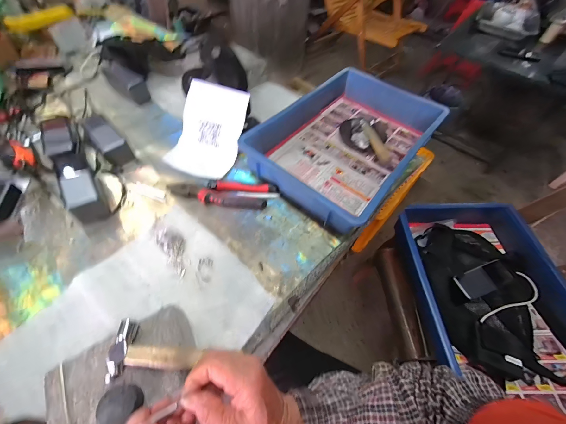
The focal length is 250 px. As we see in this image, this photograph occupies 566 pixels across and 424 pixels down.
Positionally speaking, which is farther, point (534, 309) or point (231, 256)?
point (534, 309)

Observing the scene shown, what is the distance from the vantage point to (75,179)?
448 mm

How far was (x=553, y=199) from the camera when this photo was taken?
0.62m

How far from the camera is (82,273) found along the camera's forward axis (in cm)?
40.3

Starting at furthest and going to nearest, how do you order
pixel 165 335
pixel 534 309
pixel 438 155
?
1. pixel 438 155
2. pixel 534 309
3. pixel 165 335

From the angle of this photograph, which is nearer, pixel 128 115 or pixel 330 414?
pixel 330 414

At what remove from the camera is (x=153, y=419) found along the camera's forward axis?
21.8 cm

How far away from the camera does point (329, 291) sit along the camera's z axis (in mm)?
1001

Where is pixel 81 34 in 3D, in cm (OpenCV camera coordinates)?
(-66.3, -58.5, 81.9)

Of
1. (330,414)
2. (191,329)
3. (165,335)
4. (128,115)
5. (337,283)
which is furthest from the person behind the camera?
(337,283)

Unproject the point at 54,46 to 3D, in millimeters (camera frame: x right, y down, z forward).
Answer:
(-709, -512, 770)

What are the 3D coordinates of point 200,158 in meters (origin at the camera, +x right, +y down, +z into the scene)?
(-0.188, -0.123, 0.565)

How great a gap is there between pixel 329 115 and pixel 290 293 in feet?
1.66

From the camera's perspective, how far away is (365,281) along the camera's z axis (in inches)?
39.78

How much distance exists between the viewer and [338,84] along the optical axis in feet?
2.29

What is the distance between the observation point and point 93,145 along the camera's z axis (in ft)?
1.70

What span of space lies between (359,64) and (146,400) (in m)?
2.06

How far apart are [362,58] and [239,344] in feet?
6.43

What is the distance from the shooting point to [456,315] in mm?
507

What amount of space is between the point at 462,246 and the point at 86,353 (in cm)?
74.2

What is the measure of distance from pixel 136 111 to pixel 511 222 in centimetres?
96.3

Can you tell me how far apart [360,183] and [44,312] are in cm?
59.2

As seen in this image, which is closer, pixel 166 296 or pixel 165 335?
pixel 165 335
